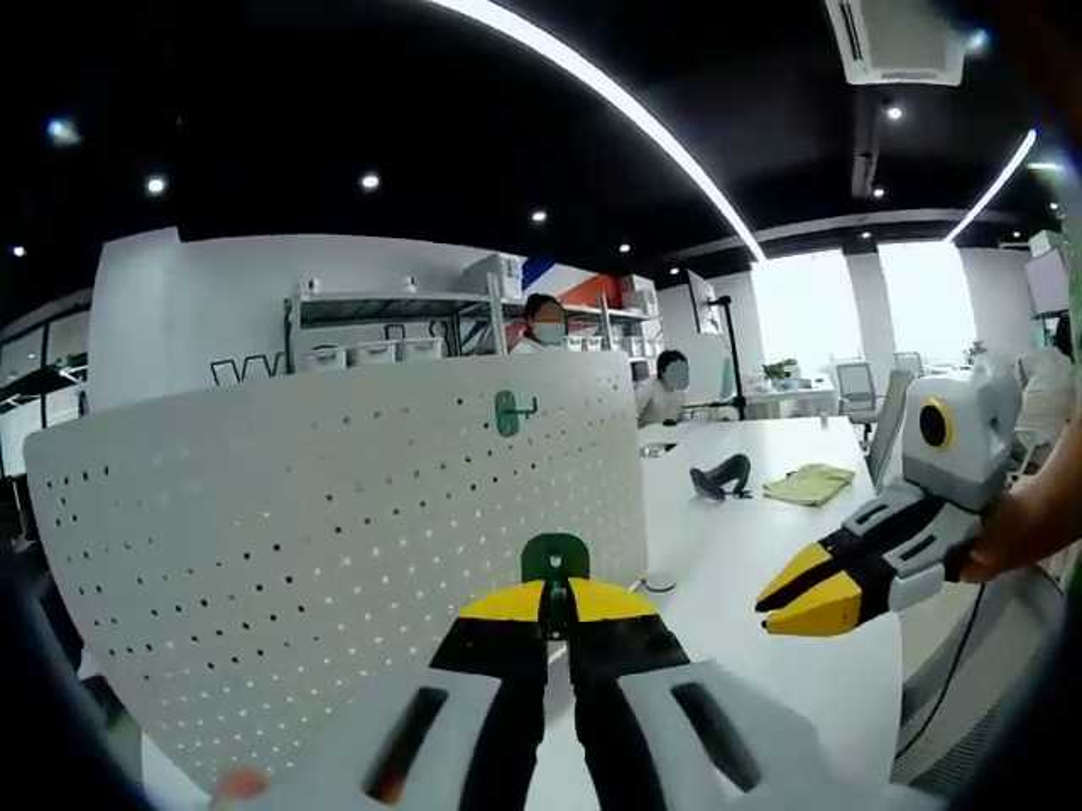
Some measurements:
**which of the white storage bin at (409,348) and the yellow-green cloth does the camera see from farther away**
the white storage bin

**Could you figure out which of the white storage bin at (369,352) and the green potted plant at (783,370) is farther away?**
the green potted plant

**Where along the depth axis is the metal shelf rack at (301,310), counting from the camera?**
68.5 inches

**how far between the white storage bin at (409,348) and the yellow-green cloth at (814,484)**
87.9 inches

